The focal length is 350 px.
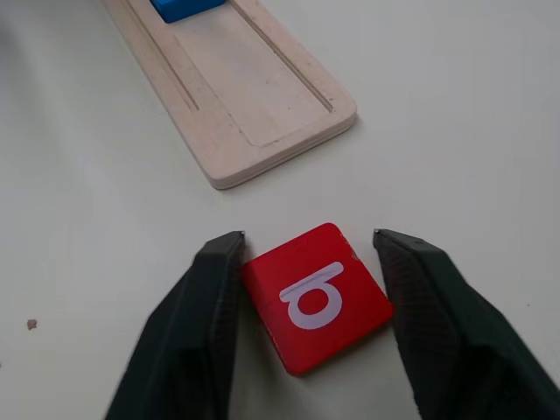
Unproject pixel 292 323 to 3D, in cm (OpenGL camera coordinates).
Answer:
(0.4, -3.0, -9.2)

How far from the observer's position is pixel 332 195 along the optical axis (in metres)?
0.121

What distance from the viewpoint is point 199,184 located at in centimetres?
12.2

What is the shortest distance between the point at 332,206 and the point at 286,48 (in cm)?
7.4

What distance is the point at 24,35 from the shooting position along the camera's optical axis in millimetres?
156

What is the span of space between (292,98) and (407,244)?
0.076m

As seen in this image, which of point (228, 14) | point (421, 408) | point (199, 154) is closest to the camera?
point (421, 408)

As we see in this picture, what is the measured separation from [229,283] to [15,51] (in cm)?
15.2

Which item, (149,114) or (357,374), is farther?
(149,114)

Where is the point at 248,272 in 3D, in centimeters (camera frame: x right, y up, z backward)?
(-0.8, -1.8, -9.9)

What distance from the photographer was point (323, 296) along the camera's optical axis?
9.5cm

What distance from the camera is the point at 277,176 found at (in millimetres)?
124

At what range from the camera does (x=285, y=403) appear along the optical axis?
3.55 inches

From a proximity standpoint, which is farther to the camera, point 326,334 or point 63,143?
point 63,143

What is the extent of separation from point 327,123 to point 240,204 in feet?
0.145

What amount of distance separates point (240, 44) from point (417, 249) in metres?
0.116

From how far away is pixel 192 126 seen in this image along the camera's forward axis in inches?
5.07

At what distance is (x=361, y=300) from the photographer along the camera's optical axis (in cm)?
9.5

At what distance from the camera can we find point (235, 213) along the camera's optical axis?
0.117 metres

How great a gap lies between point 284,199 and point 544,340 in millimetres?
87

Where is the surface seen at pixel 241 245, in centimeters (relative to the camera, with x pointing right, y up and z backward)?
(-1.0, -1.1, -10.3)

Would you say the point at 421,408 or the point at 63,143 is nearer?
the point at 421,408

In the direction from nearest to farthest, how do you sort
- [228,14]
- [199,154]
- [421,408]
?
[421,408], [199,154], [228,14]
